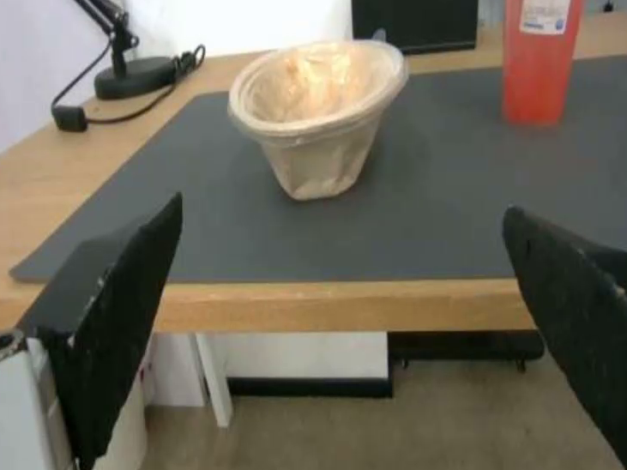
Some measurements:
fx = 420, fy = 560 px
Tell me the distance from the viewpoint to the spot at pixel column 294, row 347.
About 47.0 inches.

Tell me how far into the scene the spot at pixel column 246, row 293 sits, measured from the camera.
About 10.6 inches.

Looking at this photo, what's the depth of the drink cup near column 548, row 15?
About 14.2 inches.

